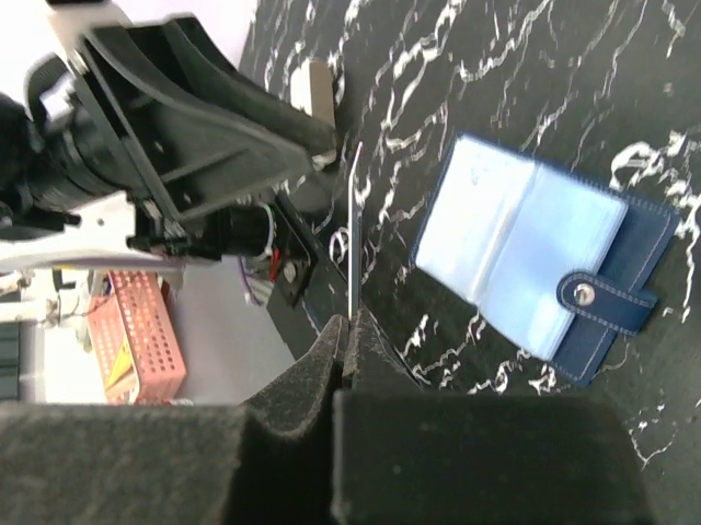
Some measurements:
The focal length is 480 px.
From the lens, the spot at (520,281) is about twenty-seven centimetres away.
The spot at (372,340) and the spot at (231,238) sit about forty-two centimetres from each other.
The camera is separated from the spot at (221,294) by seventy centimetres.
The spot at (153,383) sits seventy-seven centimetres from the camera.
